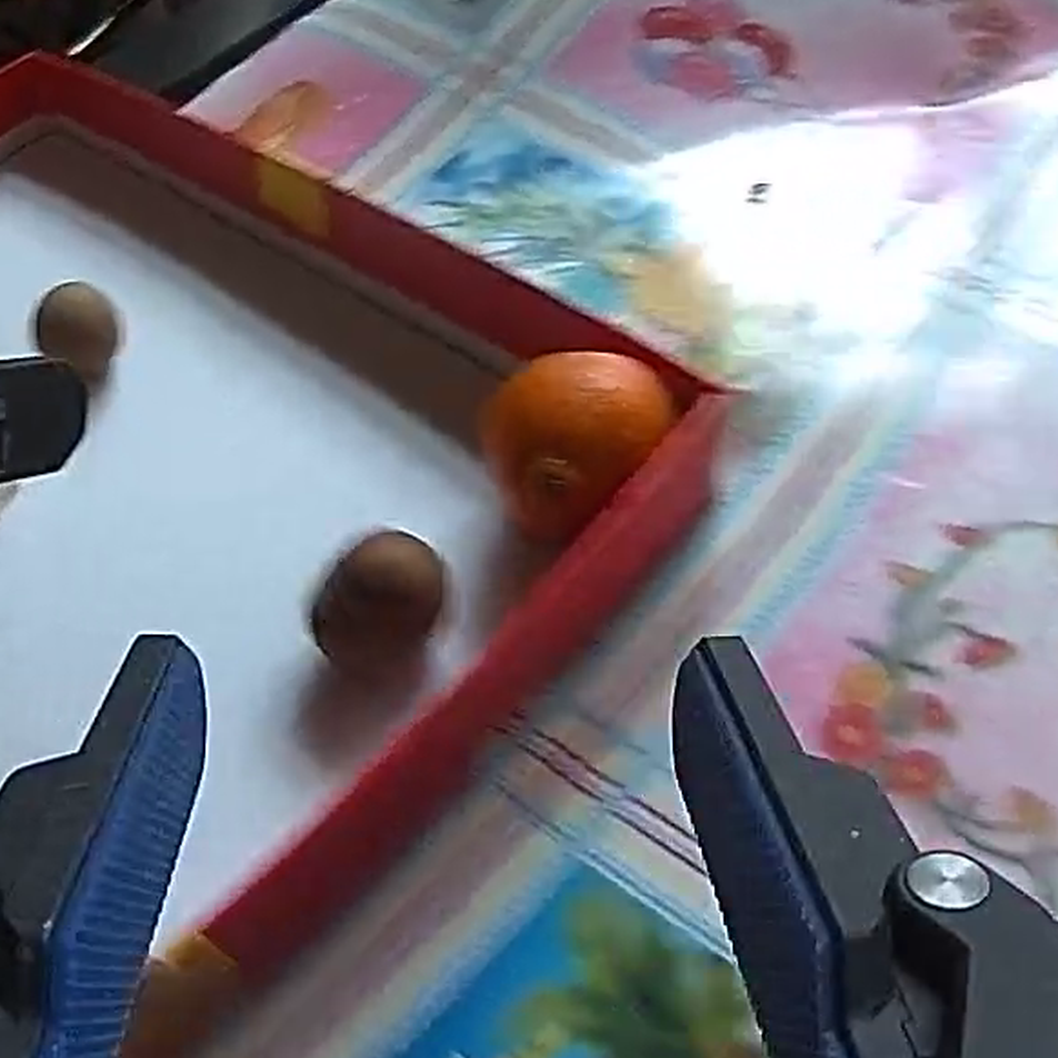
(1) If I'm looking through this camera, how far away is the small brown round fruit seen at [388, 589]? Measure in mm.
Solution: 185 millimeters
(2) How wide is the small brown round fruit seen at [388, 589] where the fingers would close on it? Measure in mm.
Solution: 20 millimeters
